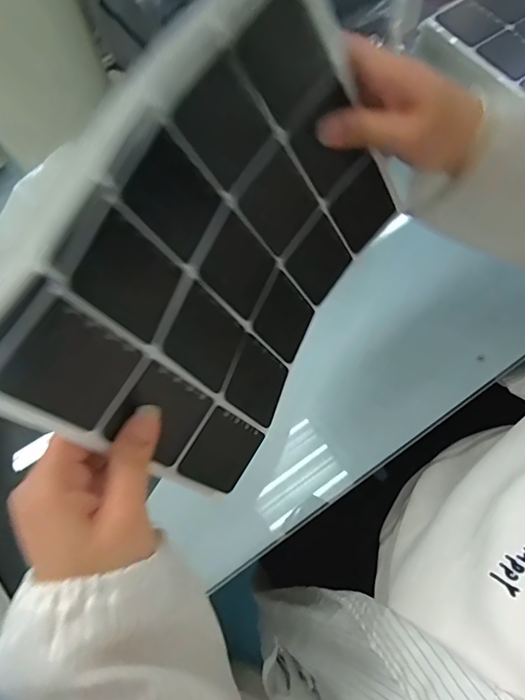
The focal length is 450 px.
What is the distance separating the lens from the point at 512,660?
7.26 inches

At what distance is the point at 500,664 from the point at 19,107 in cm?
54.4

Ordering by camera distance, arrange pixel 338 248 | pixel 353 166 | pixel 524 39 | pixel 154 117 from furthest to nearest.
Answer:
pixel 524 39, pixel 338 248, pixel 353 166, pixel 154 117

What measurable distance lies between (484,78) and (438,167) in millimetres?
224

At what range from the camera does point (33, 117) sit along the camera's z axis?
0.444 m

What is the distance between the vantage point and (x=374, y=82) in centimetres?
28.5

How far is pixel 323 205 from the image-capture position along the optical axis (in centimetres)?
32.4

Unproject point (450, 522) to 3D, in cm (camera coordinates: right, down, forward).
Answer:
(13.6, 12.5, 30.7)

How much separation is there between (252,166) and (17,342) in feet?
0.566

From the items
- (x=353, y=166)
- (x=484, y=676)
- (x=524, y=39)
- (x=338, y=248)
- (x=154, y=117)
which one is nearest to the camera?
(x=484, y=676)

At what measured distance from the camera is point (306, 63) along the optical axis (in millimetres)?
273

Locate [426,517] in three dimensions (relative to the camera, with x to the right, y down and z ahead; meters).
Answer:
(0.130, 0.133, 0.338)

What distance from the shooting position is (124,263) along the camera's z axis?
23.8cm

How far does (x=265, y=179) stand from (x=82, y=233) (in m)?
0.130

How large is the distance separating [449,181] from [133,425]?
258mm

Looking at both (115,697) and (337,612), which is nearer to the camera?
(115,697)

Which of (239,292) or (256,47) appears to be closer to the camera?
(256,47)

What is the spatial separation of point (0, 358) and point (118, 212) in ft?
0.286

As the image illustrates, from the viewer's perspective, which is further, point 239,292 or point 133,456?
point 239,292

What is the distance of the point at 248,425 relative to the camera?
1.005 feet

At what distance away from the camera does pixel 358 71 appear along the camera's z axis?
0.938 feet

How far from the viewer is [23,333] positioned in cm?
20.5

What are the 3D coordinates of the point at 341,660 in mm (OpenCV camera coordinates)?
(59, 229, 313)
